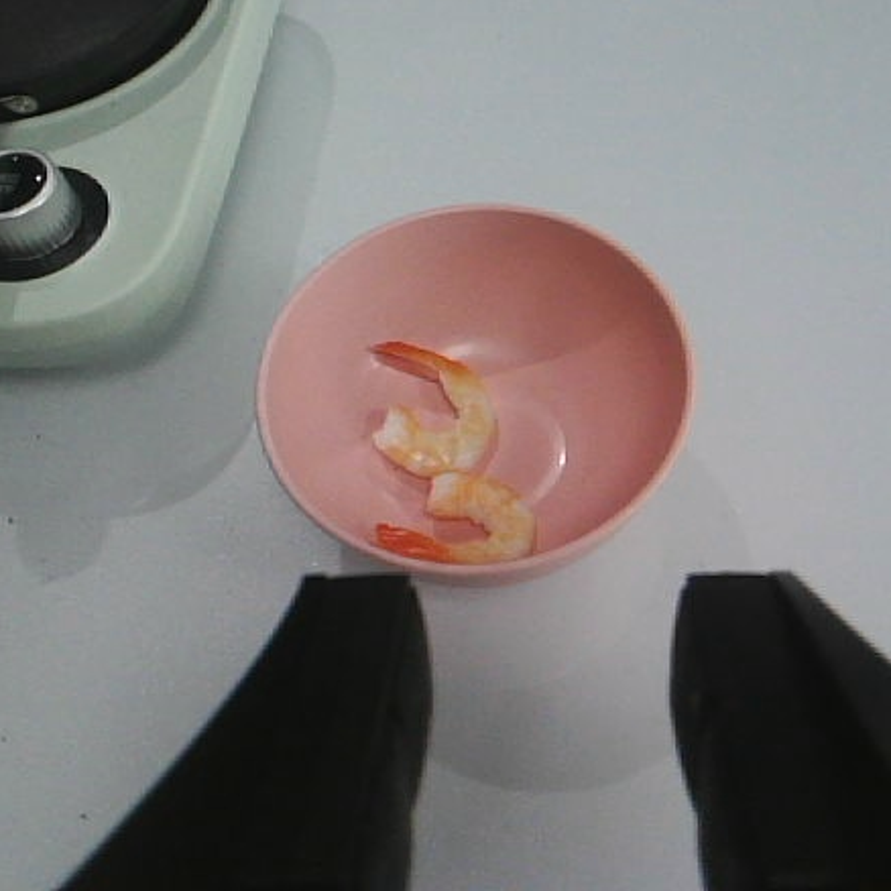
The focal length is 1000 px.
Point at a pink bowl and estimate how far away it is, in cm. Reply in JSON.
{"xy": [517, 291], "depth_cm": 35.9}
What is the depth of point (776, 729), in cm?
8.8
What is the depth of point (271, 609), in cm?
33.4
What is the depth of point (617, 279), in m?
0.338
